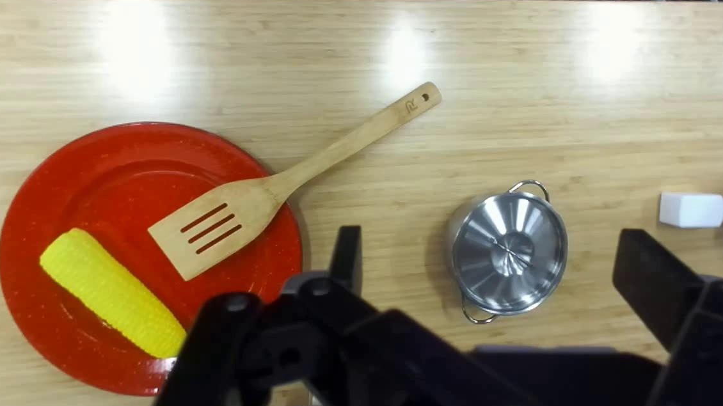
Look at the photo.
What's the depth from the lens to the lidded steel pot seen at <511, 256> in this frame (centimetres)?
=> Estimated at 45.4cm.
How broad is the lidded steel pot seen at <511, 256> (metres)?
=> Probably around 0.122m.
